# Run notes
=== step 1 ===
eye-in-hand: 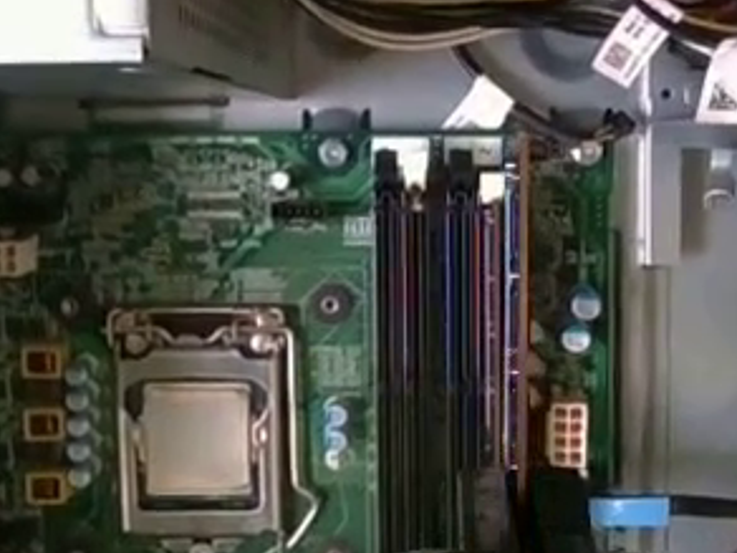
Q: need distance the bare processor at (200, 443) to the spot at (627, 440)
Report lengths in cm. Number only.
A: 12.6
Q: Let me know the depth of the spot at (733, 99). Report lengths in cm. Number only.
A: 17.9
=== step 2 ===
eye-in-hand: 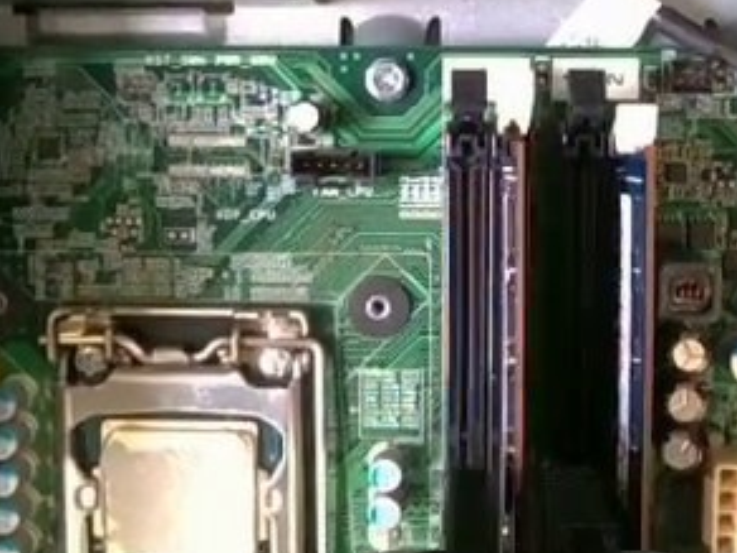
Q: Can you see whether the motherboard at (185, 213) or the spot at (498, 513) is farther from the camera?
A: motherboard at (185, 213)
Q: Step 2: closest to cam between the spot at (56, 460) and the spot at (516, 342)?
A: spot at (516, 342)
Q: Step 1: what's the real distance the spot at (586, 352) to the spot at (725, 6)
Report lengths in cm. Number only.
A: 10.4
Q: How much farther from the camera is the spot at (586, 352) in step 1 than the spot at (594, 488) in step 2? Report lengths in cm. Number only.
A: 13.9
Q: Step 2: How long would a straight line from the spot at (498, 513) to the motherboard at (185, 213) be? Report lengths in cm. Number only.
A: 8.8
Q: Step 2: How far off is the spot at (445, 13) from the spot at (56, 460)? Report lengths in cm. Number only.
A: 11.5
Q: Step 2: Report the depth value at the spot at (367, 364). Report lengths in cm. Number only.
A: 19.5
